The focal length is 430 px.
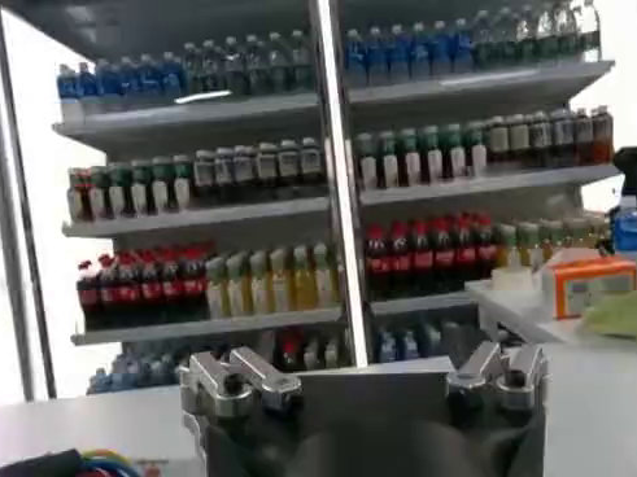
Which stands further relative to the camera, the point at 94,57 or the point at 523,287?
the point at 94,57

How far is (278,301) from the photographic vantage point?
1.409 meters

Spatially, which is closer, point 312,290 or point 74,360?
point 312,290

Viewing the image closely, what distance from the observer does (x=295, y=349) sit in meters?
1.415

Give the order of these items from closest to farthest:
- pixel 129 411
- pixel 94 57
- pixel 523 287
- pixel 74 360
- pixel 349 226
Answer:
pixel 129 411 → pixel 523 287 → pixel 349 226 → pixel 94 57 → pixel 74 360

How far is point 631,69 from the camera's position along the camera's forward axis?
1.649 metres

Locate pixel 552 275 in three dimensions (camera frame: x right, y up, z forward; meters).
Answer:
(0.435, -0.069, 0.766)

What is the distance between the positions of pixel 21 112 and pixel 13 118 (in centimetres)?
91.0

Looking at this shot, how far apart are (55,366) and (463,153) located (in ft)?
6.894

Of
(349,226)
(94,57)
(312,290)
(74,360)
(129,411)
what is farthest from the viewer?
(74,360)

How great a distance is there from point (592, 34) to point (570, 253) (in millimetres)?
992

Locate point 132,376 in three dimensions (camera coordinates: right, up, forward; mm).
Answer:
(-602, -450, 1431)

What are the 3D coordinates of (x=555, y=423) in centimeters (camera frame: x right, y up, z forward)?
(24.2, -18.8, 41.4)

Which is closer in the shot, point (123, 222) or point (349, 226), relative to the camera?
point (349, 226)

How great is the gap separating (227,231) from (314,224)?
0.350m

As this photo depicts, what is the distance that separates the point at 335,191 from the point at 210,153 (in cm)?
48.2

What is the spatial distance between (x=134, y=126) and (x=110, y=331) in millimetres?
671

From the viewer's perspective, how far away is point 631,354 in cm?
55.7

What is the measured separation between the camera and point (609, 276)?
735 mm

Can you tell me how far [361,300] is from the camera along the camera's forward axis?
1.278m

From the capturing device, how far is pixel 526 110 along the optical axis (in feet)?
5.232

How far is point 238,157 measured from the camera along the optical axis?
1.454 metres

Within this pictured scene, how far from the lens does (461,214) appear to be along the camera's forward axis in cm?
167.8
